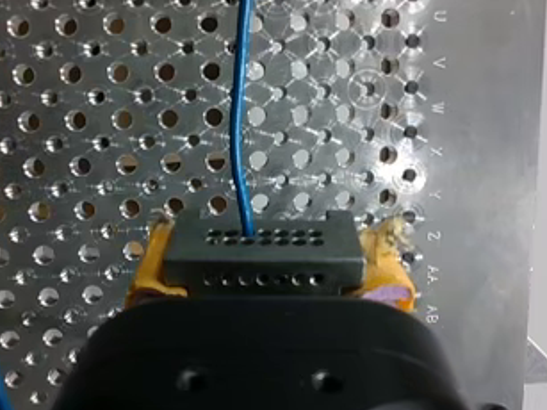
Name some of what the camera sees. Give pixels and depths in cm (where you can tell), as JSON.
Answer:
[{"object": "blue cable", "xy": [241, 106]}, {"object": "black connector", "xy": [259, 246], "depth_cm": 11.4}]

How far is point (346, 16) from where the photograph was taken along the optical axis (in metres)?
0.24

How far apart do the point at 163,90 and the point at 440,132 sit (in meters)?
0.13

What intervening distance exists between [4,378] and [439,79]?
0.25 metres

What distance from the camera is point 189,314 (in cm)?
8.3

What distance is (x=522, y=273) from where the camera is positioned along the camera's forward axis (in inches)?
10.50

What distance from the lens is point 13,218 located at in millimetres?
240

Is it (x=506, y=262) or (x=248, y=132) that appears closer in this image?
(x=248, y=132)

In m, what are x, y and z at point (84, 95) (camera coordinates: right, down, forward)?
(-0.083, -0.048, 0.234)

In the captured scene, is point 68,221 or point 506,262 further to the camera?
point 506,262

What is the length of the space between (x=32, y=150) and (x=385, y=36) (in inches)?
6.53

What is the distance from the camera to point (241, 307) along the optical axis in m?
0.09

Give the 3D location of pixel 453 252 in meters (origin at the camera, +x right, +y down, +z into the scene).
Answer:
(0.088, 0.023, 0.262)

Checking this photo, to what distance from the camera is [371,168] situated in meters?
0.25

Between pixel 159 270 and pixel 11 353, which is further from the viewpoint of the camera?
pixel 11 353

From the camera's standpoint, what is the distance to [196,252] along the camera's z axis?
0.366 ft

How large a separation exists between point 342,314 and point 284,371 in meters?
0.01

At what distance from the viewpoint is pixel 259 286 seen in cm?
11.2
